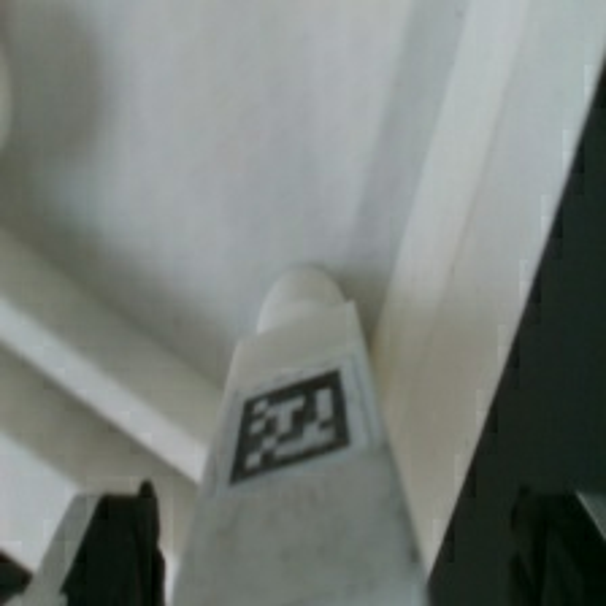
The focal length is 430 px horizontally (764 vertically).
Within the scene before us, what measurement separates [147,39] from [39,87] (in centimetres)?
3.5

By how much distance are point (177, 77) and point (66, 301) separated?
0.052 metres

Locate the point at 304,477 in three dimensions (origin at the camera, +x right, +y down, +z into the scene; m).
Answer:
(0.000, 0.016, 0.068)

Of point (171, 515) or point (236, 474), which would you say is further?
point (171, 515)

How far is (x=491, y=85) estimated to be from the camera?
0.358 ft

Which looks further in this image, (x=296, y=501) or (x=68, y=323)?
(x=68, y=323)

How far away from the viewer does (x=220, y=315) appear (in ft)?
0.472

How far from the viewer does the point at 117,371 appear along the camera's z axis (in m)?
0.123

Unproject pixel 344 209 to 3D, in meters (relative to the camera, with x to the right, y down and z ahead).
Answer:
(0.012, -0.016, 0.140)

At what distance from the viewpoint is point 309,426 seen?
0.078m

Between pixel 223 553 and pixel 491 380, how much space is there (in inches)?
3.42

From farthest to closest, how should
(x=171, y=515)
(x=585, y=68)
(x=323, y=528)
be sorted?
(x=171, y=515) → (x=585, y=68) → (x=323, y=528)

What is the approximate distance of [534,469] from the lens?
157 mm

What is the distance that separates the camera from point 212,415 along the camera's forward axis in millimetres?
135

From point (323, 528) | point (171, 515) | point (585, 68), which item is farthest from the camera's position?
point (171, 515)

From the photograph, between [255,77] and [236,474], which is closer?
[236,474]

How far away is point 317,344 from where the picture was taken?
0.099 meters

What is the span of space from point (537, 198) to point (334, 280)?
6.1cm

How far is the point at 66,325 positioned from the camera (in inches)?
4.86

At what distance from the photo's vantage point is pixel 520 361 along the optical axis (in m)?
0.151

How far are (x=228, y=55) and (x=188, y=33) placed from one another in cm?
1.3

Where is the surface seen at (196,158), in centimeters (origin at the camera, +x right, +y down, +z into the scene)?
(-3.5, -2.5, 13.7)

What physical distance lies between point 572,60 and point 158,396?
0.123 m
